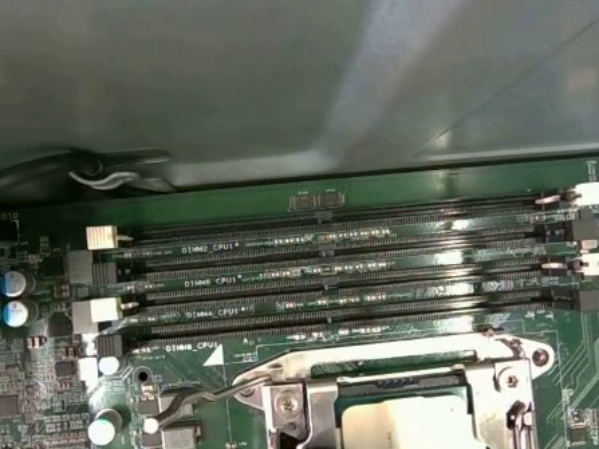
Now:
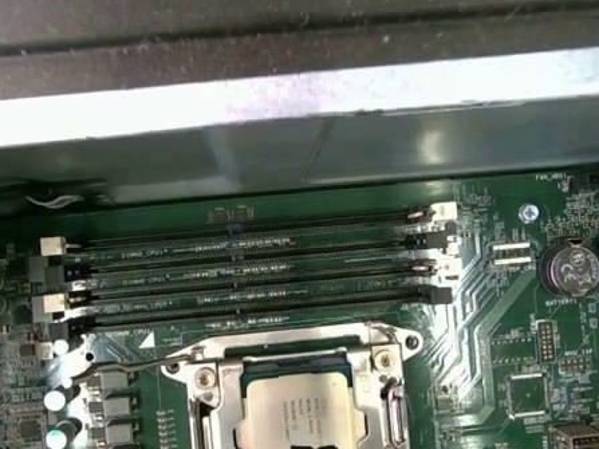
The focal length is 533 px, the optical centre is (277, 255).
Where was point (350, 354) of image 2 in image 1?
[469, 372]
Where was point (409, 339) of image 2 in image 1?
[536, 354]
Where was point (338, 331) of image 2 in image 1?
[450, 344]
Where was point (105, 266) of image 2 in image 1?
[162, 263]
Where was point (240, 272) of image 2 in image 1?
[330, 271]
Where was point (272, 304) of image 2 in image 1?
[370, 311]
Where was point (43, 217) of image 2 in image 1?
[84, 204]
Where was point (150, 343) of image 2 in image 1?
[218, 360]
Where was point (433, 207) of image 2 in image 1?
[573, 189]
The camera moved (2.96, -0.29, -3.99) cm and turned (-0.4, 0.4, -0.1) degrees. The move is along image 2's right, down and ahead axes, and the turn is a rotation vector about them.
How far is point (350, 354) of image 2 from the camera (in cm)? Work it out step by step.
In image 1: (469, 372)
Lens distortion: small
Without the rotation = (469, 372) rotated by (0.4, -0.4, 0.1) degrees = (464, 368)
Shift in x = 464 - 350 = 114 px
Pixels from centre = 464 - 277 = 187 px
Depth = (focal length * move right - pixels from centre * move ahead) / shift = (533 * 2.96 - 187 * (-3.99)) / 114 = (1577.68 - (-746.13)) / 114 = 2323.81 / 114 = 20.4 cm
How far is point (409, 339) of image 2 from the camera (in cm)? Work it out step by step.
In image 1: (536, 354)
Lens distortion: small
Without the rotation = (536, 354) rotated by (0.4, -0.4, 0.1) degrees = (531, 350)
Shift in x = 531 - 409 = 122 px
Pixels from centre = 531 - 277 = 254 px
Depth = (focal length * move right - pixels from centre * move ahead) / shift = (533 * 2.96 - 254 * (-3.99)) / 122 = (1577.68 - (-1013.46)) / 122 = 2591.14 / 122 = 21.2 cm
